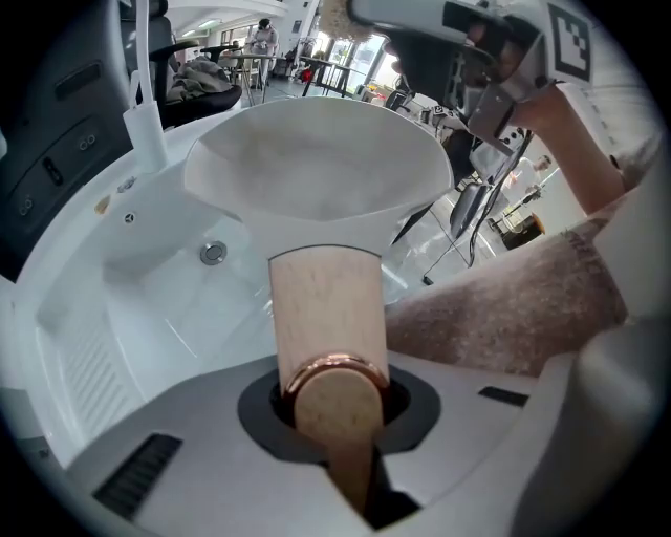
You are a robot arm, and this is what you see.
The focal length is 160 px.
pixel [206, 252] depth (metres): 0.286
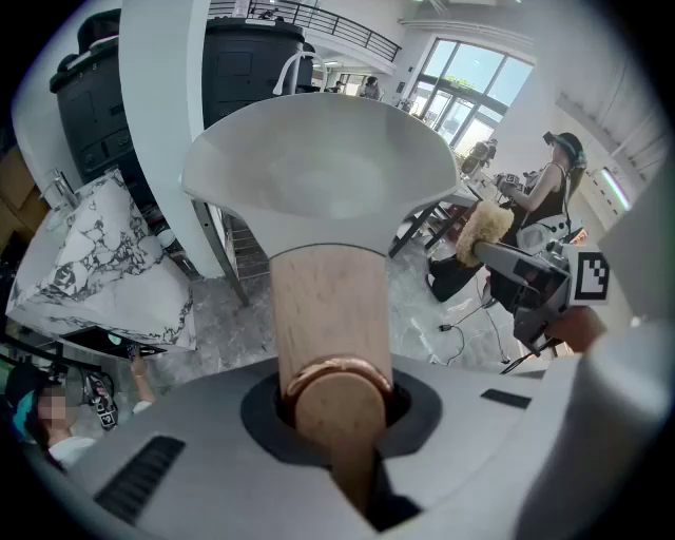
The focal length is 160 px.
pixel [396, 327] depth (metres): 1.117
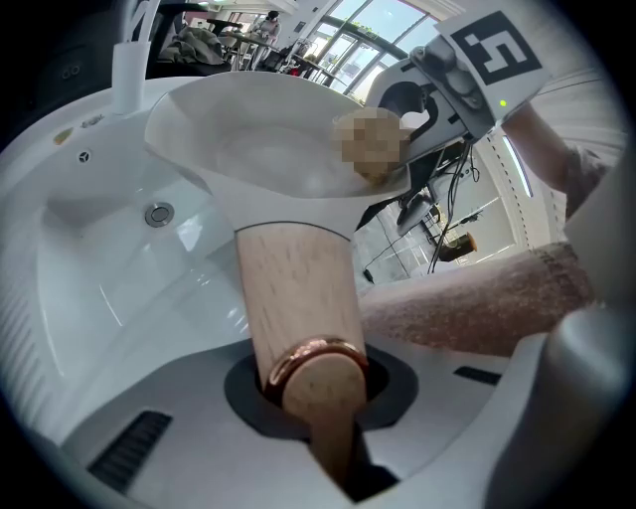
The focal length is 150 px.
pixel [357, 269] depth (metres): 1.484
